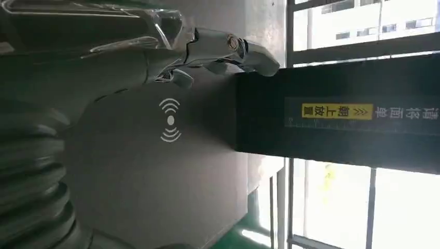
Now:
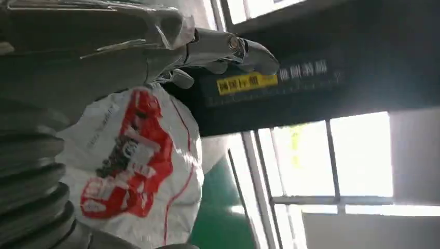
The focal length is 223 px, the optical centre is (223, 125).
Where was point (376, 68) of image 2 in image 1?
out of view
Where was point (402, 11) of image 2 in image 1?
out of view
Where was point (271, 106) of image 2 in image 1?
[357, 142]
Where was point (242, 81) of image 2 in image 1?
[330, 109]
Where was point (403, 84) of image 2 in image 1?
out of view
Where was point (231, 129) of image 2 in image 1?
[303, 155]
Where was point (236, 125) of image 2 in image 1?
[311, 152]
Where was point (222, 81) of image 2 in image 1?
[308, 105]
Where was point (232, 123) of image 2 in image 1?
[306, 149]
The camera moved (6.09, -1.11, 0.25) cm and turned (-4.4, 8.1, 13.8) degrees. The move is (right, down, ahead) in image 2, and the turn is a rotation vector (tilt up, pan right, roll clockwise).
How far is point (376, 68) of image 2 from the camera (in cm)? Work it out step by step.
Same point in image 1: out of view, so can't triangulate
Depth ≈ 23.2 cm
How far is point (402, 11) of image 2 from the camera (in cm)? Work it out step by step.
Same point in image 1: out of view, so can't triangulate
Depth ≈ 21.0 cm
